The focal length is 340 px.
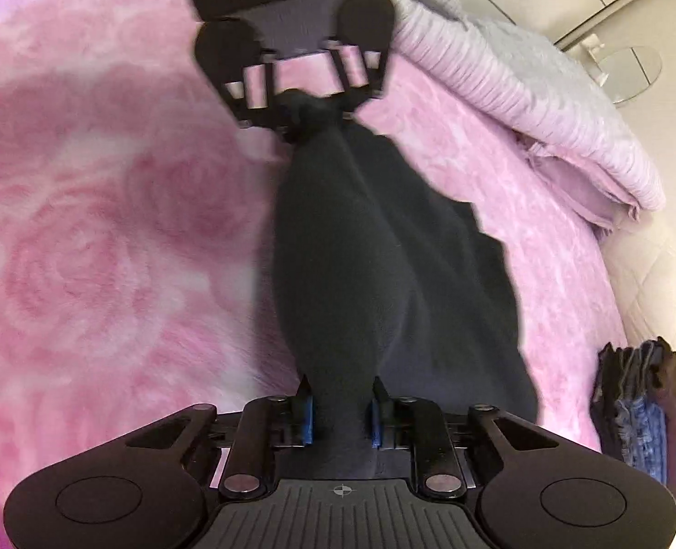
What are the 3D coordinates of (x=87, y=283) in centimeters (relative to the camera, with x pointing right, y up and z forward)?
(-13.0, -0.2, 14.2)

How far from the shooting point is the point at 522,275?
1.353ft

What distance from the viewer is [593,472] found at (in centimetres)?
4.6

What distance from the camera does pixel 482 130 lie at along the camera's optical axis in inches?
22.66

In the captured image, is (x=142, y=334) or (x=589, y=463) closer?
(x=589, y=463)

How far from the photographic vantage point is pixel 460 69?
0.529m

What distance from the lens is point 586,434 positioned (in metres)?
0.394

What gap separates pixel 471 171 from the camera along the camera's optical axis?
451 mm

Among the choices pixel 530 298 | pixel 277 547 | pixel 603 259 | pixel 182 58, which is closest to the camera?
pixel 277 547

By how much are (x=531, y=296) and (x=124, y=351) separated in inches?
17.95

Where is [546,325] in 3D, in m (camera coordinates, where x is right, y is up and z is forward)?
(0.297, -0.068, 0.413)

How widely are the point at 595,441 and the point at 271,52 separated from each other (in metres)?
0.681

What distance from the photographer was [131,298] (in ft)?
0.506

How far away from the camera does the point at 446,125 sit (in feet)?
1.555

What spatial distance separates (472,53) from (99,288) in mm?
684

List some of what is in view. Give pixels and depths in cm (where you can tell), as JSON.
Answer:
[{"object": "black garment", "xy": [389, 279]}, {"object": "pink floral blanket", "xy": [95, 242], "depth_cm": 15.0}]

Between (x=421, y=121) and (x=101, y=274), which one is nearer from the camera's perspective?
(x=101, y=274)

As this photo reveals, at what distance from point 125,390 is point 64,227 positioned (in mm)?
96
